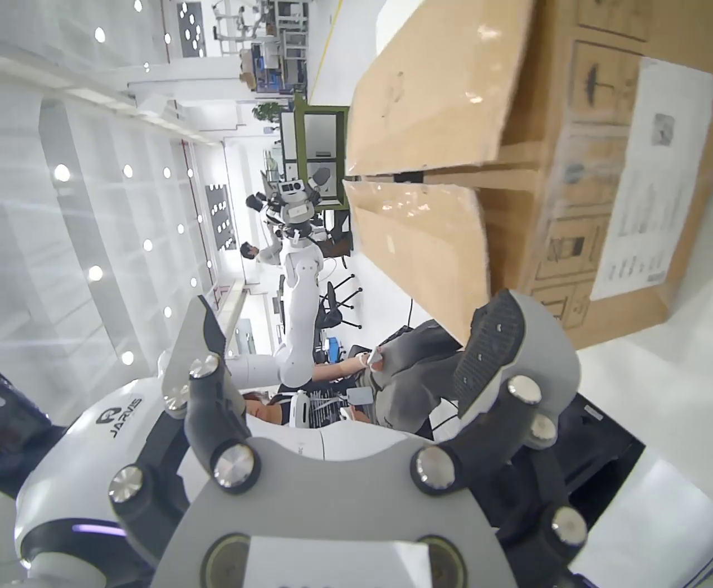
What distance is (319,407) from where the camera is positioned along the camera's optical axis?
3.905 feet

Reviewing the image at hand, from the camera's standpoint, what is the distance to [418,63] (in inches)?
7.22

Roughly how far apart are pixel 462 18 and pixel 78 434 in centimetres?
63.3

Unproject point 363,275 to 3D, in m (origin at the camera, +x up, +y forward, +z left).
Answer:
(0.146, 3.577, -0.220)

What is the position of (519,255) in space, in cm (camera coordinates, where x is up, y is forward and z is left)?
(1.7, 14.0, -9.4)

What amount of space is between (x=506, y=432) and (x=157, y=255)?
6.527 m

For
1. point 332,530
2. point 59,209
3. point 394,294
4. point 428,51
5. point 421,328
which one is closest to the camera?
point 332,530

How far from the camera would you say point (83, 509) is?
0.941ft

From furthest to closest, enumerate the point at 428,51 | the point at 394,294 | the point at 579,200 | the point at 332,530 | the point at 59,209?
the point at 59,209 → the point at 394,294 → the point at 428,51 → the point at 579,200 → the point at 332,530

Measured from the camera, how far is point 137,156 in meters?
4.927

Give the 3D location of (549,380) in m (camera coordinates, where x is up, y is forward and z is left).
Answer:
(-0.026, 0.071, -0.057)

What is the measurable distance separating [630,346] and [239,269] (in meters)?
7.227

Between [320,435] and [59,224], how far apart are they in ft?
17.583

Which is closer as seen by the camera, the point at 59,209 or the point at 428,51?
the point at 428,51

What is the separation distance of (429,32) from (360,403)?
1.227 metres

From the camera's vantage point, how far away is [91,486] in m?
0.305

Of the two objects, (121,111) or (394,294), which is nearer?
(394,294)

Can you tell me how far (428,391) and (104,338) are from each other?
539.4cm

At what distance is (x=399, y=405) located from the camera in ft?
3.334

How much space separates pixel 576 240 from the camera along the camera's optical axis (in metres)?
0.133

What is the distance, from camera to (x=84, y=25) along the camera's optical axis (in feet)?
11.452

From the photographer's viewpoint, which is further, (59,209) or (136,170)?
(136,170)

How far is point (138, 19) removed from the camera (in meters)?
4.430
